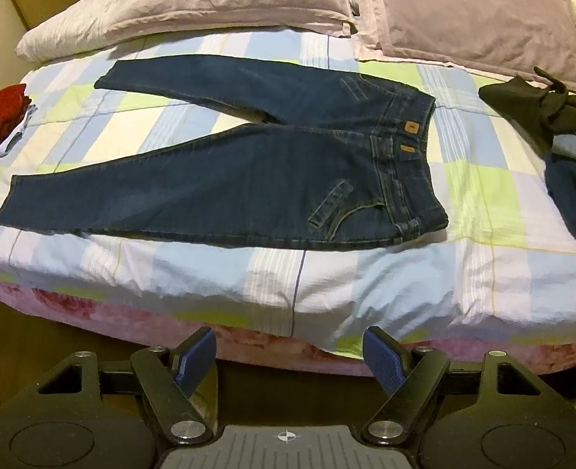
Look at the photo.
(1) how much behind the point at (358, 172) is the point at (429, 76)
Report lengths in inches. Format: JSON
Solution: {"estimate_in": 7.2}
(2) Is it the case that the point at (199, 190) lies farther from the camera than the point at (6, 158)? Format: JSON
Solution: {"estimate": false}
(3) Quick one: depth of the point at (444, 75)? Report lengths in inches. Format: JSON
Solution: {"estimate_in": 28.2}
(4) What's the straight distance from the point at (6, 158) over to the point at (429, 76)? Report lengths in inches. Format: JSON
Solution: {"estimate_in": 44.9}
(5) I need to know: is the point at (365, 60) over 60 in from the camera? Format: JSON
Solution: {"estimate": false}
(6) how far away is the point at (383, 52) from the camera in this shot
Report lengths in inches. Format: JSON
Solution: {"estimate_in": 29.5}
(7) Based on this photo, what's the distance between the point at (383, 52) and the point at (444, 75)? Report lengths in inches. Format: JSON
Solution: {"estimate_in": 6.4}
